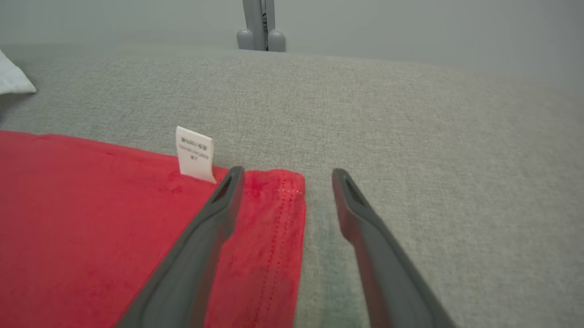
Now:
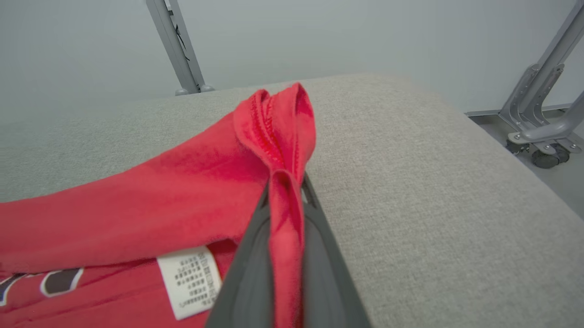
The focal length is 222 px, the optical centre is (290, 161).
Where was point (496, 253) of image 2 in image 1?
out of view
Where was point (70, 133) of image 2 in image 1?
[108, 87]
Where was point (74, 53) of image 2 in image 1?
out of view
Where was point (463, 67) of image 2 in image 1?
out of view
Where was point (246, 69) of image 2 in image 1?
[332, 19]
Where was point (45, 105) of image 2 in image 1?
[90, 18]
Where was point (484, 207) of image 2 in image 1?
out of view
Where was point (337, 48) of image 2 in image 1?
[464, 17]
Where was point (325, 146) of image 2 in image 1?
[502, 230]
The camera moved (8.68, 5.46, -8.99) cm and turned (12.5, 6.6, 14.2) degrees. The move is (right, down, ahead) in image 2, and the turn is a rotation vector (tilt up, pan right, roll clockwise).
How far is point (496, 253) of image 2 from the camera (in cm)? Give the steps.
Match in image 1: out of view, so can't triangulate
Depth: about 14.3 cm
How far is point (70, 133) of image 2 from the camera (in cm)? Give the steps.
Match in image 1: (108, 87)
Lens distortion: too large to triangulate
Depth: about 27.2 cm
